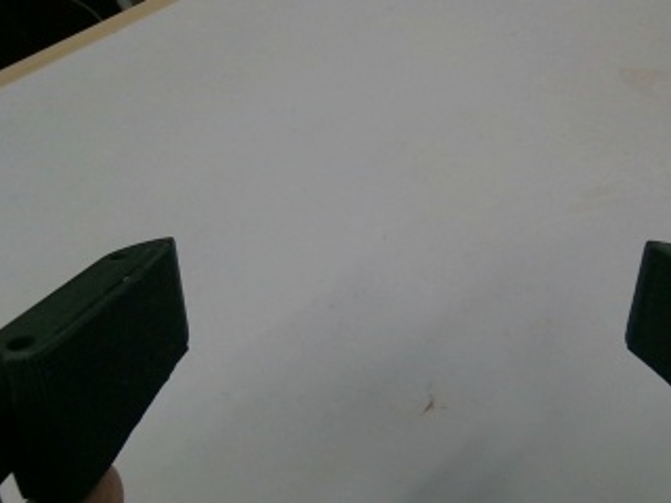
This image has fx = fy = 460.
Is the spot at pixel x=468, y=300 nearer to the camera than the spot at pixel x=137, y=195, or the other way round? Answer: the spot at pixel x=468, y=300
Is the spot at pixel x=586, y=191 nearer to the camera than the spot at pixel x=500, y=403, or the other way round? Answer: the spot at pixel x=500, y=403
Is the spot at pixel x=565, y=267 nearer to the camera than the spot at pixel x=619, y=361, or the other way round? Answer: the spot at pixel x=619, y=361
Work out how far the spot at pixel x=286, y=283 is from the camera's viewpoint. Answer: 7.8 inches
